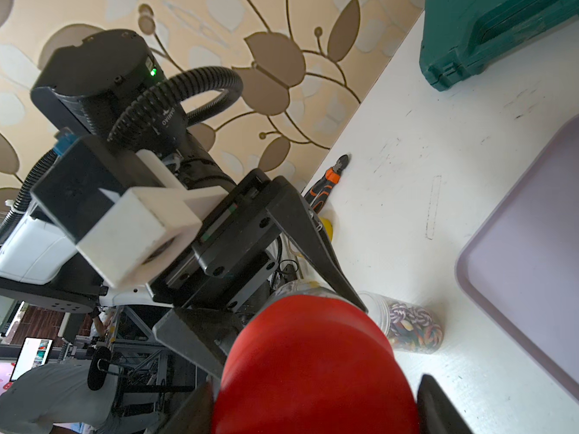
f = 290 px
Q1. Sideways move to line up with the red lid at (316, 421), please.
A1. right: 0.3 centimeters

